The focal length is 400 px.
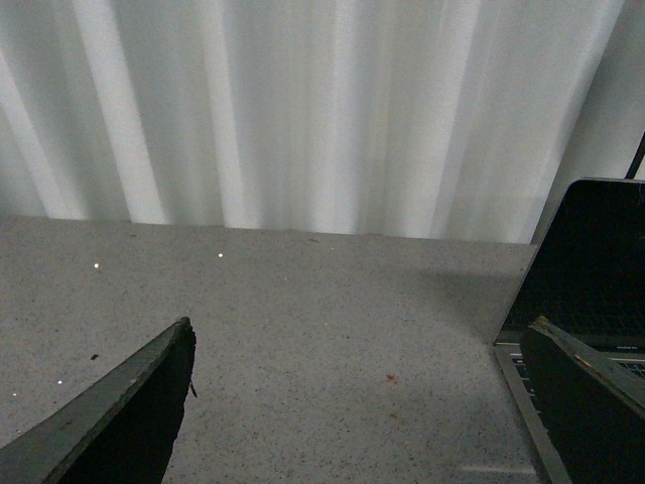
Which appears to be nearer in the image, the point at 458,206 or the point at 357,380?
the point at 357,380

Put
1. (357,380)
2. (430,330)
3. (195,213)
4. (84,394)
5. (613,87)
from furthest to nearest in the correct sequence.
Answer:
(195,213) → (613,87) → (430,330) → (357,380) → (84,394)

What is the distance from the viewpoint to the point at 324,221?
0.636 metres

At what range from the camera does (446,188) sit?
60.4 centimetres

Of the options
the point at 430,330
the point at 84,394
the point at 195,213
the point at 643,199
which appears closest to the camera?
the point at 84,394

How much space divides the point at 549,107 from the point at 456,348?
35.3 centimetres

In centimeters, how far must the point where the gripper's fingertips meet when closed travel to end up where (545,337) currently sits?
4.4

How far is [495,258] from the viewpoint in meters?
0.607

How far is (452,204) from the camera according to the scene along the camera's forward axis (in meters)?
0.632

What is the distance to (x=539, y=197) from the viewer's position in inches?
23.71

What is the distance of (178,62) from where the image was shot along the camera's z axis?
54.1cm

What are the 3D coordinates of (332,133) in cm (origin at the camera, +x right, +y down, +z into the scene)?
(1.4, -15.8, 55.4)

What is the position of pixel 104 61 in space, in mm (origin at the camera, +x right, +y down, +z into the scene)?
(-280, -241, 512)

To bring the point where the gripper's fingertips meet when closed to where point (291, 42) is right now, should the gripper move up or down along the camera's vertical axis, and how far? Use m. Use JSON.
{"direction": "up", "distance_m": 0.286}

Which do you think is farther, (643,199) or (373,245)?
(373,245)

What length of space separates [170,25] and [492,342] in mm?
551

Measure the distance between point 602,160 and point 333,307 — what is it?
454 millimetres

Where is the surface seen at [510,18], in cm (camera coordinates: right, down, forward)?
(23.1, -28.1, 48.8)

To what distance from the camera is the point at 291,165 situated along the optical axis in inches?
24.08

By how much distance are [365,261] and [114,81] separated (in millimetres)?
416

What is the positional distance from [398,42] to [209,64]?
243 millimetres

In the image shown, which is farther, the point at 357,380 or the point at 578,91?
the point at 578,91

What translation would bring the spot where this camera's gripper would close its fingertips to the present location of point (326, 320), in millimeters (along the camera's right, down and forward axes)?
(-4, 63, 371)

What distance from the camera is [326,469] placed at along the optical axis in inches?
12.59

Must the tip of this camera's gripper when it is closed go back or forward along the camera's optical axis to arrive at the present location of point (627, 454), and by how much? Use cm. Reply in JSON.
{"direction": "back", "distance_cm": 3.1}

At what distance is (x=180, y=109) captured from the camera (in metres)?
0.578

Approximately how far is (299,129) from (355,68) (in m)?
0.116
